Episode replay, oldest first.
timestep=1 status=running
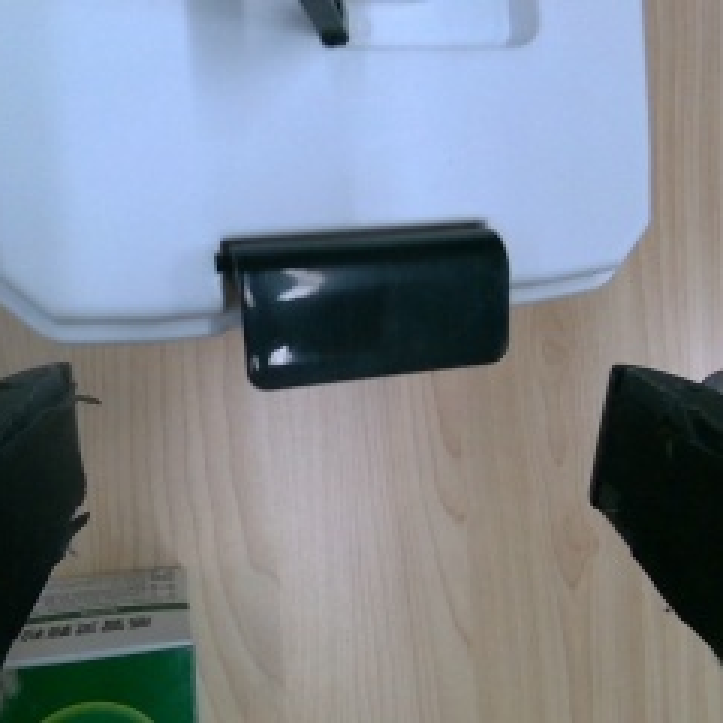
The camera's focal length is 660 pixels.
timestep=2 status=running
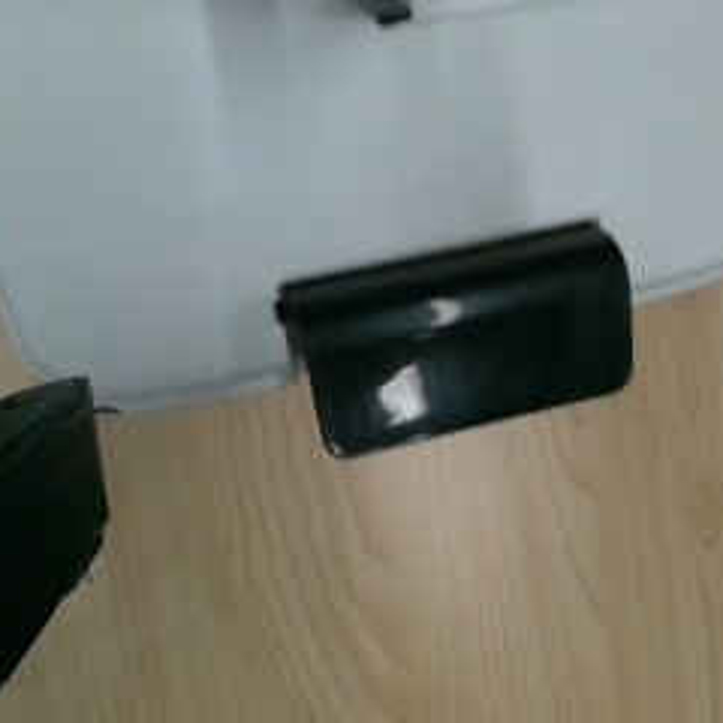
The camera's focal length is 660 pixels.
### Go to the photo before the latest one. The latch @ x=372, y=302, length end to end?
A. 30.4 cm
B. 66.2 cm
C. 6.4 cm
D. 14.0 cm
C.

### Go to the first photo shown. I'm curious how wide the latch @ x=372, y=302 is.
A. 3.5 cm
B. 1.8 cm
A.

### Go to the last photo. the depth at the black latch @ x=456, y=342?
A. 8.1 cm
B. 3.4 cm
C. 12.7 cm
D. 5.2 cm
C.

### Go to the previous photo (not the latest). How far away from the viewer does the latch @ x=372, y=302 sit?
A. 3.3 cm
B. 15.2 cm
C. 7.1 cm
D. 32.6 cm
B.

